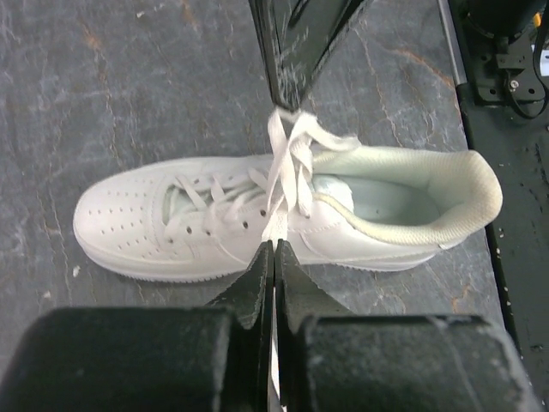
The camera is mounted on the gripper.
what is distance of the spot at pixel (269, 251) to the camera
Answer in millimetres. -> around 134 millimetres
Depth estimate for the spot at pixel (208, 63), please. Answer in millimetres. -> around 336 millimetres
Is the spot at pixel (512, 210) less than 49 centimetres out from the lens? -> yes
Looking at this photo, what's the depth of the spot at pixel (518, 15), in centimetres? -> around 31.7 centimetres
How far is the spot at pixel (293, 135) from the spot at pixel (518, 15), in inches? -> around 11.9 inches
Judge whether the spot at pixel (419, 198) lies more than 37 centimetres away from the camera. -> no
